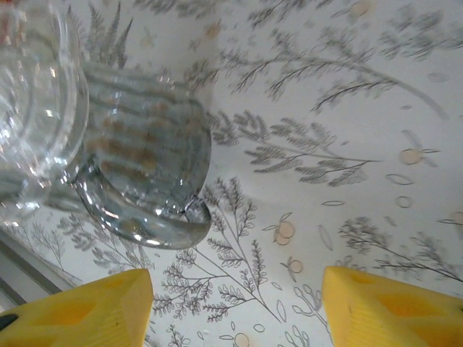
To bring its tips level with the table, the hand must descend 71 mm.
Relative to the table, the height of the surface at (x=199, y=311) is 0 mm.
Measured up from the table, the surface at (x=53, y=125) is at 100 mm.
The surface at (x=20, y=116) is 102 mm above the table.
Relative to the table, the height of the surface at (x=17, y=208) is 96 mm.
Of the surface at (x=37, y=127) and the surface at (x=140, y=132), the surface at (x=140, y=132) is lower.
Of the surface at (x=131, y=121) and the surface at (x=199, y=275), the surface at (x=131, y=121) is higher.
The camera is 160 mm above the table.
